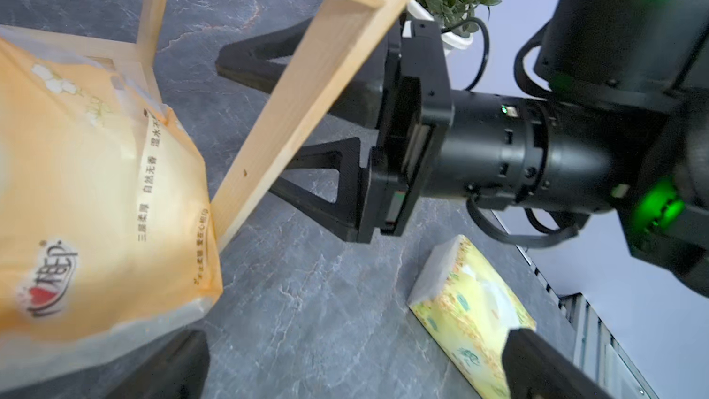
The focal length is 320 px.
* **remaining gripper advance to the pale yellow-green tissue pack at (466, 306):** 13.9 cm
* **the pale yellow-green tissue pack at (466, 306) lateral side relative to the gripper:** right
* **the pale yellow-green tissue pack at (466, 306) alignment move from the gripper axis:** 10.5 cm to the right; 14.6 cm down
